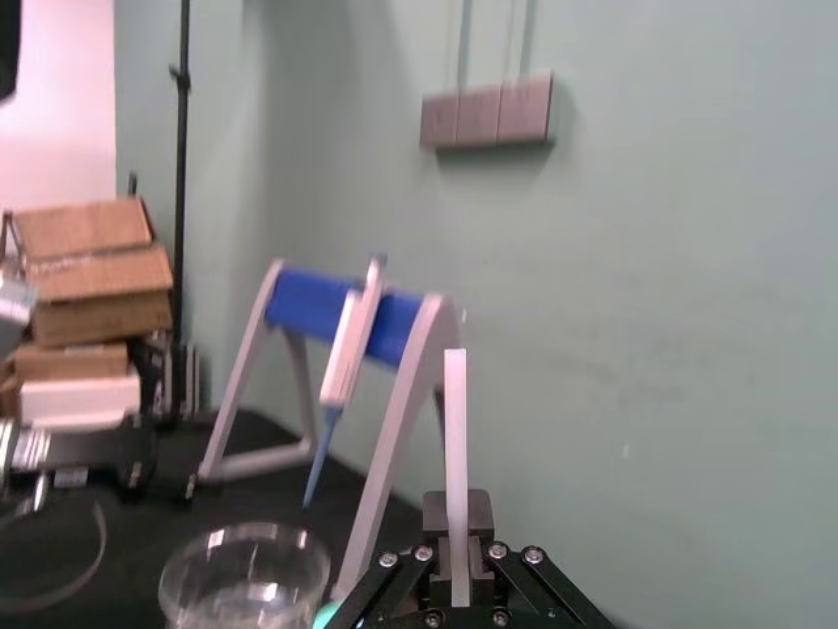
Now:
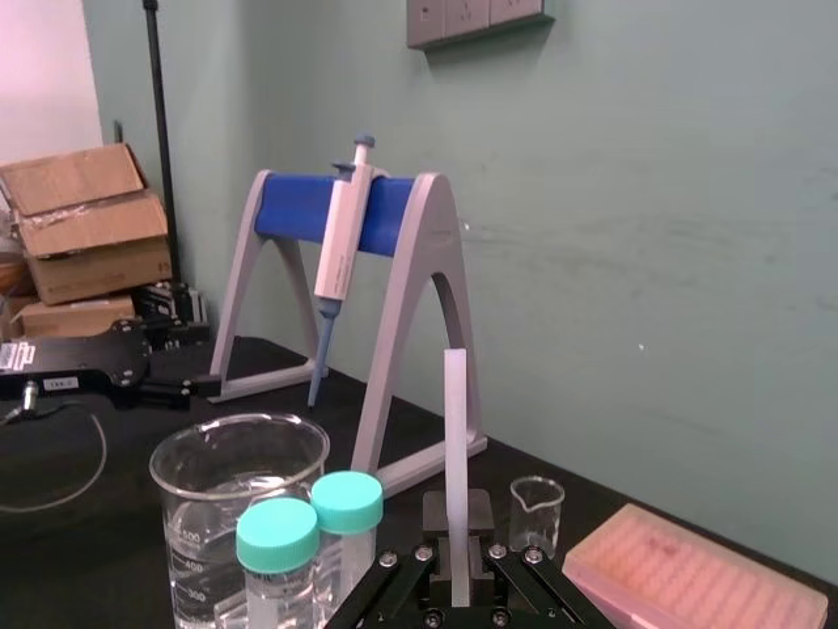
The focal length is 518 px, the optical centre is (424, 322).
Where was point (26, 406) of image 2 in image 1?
[36, 506]
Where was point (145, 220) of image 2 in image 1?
[150, 273]
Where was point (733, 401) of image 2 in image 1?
[712, 514]
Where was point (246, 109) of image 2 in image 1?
[261, 180]
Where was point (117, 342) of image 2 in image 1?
[127, 438]
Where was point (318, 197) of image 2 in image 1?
[330, 301]
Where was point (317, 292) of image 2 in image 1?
[323, 397]
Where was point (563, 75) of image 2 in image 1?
[562, 191]
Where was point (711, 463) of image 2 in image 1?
[690, 573]
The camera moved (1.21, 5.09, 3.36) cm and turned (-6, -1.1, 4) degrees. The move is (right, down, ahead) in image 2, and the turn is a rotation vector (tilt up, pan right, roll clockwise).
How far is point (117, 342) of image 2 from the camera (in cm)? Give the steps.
In image 1: (127, 438)
Lens distortion: small
With the camera's turn undone = (127, 438) rotated by (6, 1.1, -4) degrees = (152, 401)
Shift in y = 401 - 342 = 59 px
Pixels from centre = 401 - 322 = 79 px
Depth = (focal length × move down - pixels from centre × move ahead) / shift = (518 × 5.09 - 79 × 3.36) / 59 = (2636.62 - 265.44) / 59 = 2371.18 / 59 = 40.2 cm
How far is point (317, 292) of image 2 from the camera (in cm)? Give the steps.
In image 1: (323, 397)
Lens distortion: small
With the camera's turn undone = (323, 397) rotated by (6, 1.1, -4) degrees = (338, 349)
Shift in y = 349 - 292 = 57 px
Pixels from centre = 349 - 322 = 27 px
Depth = (focal length × move down - pixels from centre × move ahead) / shift = (518 × 5.09 - 27 × 3.36) / 57 = (2636.62 - 90.72) / 57 = 2545.9 / 57 = 44.7 cm
